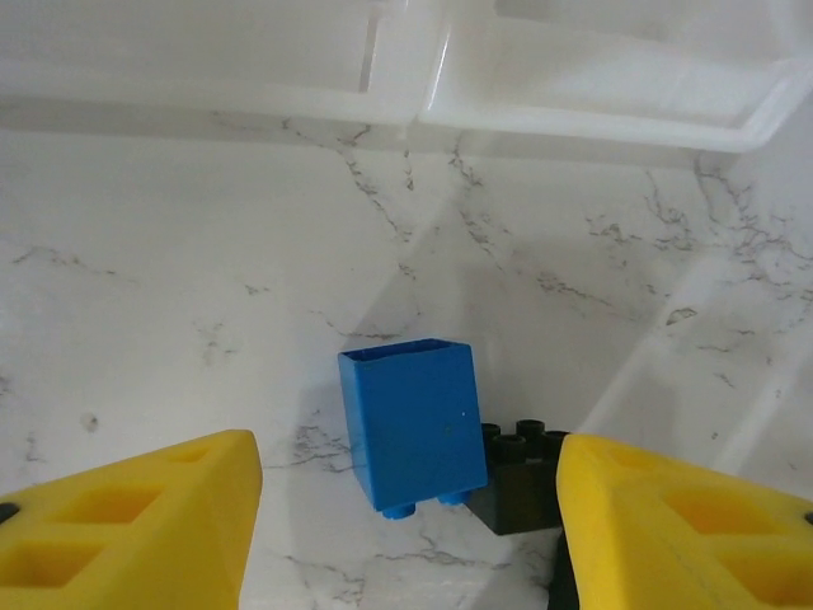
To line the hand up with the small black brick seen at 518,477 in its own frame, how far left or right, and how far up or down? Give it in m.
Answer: Go 0.03 metres to the right and 0.04 metres down.
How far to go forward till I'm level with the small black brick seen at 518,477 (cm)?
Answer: Roughly 3 centimetres.
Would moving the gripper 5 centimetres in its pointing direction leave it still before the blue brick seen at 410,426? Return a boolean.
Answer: False
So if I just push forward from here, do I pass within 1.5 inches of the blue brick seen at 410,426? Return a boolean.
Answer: True
